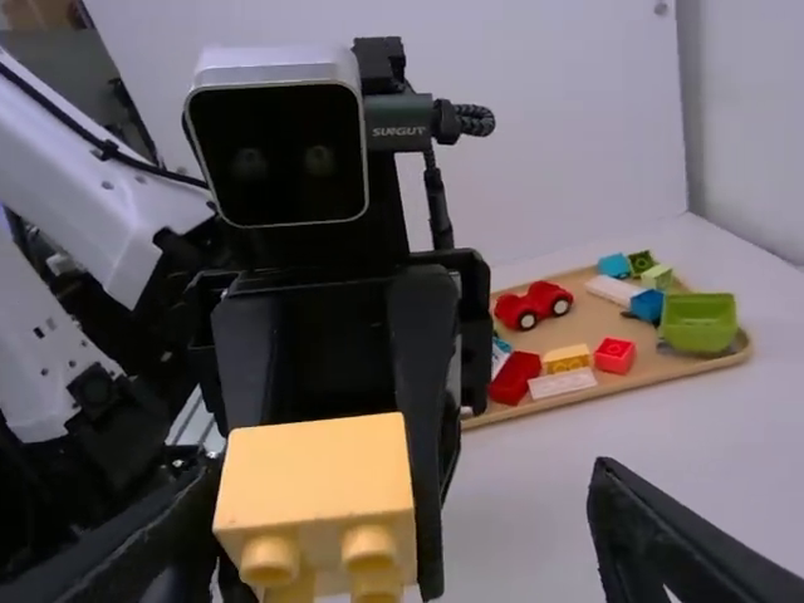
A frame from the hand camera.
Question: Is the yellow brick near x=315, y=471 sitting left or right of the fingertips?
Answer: left

